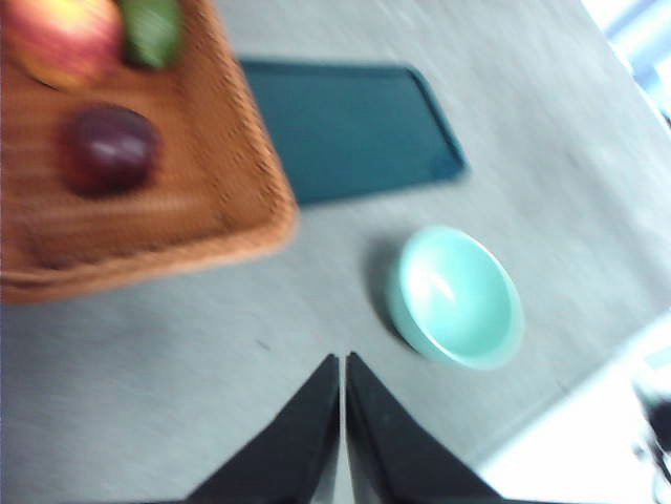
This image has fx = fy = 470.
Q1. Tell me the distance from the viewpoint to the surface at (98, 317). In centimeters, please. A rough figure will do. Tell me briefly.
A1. Somewhere near 31 cm.

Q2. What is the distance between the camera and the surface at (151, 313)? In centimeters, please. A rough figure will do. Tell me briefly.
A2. Depth: 33 cm.

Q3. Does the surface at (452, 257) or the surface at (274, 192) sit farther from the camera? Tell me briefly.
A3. the surface at (452, 257)

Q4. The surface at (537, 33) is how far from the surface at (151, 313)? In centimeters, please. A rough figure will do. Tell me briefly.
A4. approx 78 cm

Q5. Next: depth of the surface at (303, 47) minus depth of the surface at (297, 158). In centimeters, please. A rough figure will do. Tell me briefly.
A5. Roughly 7 cm.

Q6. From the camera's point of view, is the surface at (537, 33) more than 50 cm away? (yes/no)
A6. yes

